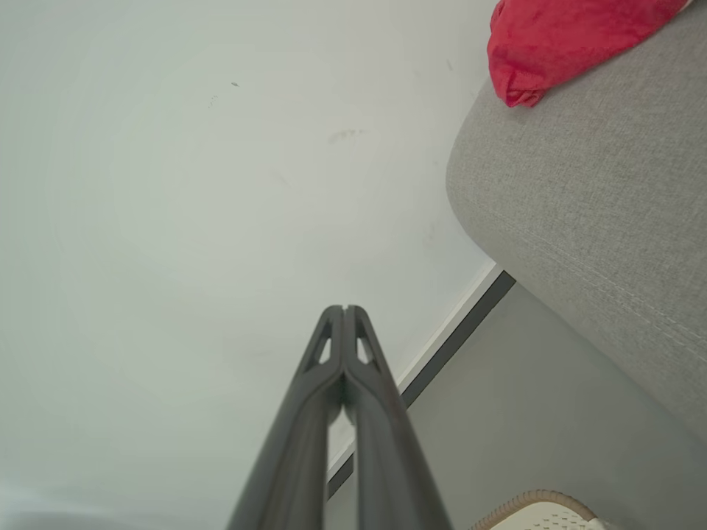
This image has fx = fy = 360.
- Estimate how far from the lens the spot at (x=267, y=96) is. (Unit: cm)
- Roughly 53.6 centimetres from the viewpoint.
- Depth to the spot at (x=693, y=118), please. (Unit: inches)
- Looks like 6.7 inches.
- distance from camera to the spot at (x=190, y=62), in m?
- Maybe 0.507 metres.
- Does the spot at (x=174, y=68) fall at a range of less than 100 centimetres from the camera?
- Yes.
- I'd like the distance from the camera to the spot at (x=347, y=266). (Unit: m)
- Estimated at 0.645 metres.
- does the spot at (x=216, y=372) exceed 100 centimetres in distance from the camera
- No.
